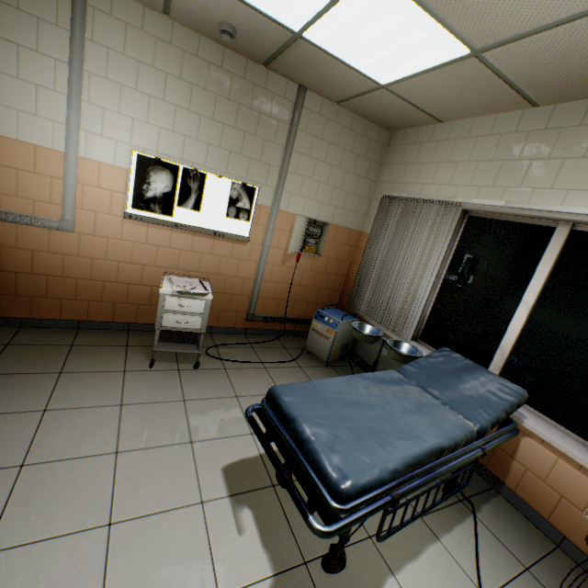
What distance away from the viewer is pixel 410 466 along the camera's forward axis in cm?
153

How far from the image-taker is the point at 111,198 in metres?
3.10

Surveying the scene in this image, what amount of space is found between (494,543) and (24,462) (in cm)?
323

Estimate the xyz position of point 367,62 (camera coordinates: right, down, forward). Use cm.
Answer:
(67, -208, 265)

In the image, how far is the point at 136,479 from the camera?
1904 mm

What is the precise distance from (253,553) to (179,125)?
12.2 feet

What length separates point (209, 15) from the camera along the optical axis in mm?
2570

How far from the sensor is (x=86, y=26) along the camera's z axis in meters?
2.59

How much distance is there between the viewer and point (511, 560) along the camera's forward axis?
203 cm

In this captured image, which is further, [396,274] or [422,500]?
[396,274]

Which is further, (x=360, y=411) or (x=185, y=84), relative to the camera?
(x=185, y=84)

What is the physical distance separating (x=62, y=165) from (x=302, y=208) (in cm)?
265

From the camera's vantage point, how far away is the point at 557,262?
2.56m

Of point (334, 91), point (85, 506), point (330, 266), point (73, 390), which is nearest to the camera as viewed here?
point (85, 506)

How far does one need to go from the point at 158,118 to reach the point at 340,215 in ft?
8.38

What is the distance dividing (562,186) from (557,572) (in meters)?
2.88

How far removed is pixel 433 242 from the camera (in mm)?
3334

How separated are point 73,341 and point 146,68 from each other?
2860mm

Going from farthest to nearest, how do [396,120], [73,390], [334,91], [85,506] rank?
[396,120] → [334,91] → [73,390] → [85,506]

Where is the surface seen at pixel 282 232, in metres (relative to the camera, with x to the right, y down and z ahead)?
(-0.16, -0.84, 4.06)

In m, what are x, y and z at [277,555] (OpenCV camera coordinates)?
(-0.10, 1.51, 1.69)

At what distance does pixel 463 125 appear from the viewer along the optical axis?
3268mm

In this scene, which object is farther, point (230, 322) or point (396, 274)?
point (230, 322)
